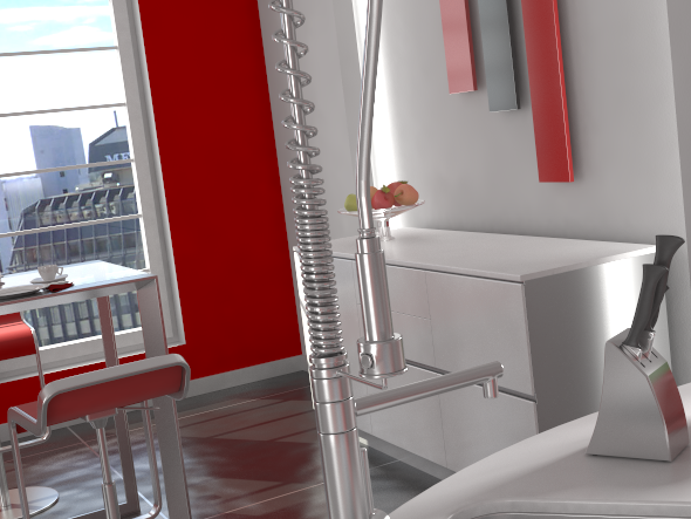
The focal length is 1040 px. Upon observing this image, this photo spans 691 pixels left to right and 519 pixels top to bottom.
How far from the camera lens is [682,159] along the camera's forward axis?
3.20 meters

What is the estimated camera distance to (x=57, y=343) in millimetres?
5749

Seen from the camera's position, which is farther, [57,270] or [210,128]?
[210,128]

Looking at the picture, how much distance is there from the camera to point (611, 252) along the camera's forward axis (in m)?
3.52

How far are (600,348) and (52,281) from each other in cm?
185

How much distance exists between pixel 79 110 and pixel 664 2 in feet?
11.1

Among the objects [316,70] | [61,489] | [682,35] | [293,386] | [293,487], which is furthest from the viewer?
[293,386]

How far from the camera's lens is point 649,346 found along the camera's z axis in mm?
1513

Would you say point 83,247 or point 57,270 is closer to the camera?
point 57,270

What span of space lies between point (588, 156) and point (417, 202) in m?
0.99

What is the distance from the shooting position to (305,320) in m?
4.91

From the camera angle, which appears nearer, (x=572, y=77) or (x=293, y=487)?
(x=572, y=77)

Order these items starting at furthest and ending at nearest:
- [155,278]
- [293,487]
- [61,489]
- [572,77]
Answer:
[61,489], [293,487], [572,77], [155,278]

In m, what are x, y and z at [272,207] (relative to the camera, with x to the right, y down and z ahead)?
(-0.42, -0.30, 6.11)

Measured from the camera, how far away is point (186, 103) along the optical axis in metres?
5.84

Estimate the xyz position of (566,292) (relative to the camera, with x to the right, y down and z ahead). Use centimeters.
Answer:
(72, 11, 337)

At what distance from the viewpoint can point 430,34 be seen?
4789 mm

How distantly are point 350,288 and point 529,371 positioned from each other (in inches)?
49.3

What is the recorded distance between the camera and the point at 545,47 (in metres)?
3.96

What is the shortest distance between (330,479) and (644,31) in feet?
9.47

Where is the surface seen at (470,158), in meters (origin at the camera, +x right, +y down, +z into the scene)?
(0.56, -0.46, 4.66)

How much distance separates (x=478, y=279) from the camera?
138 inches

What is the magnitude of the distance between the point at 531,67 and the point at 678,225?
3.03 ft
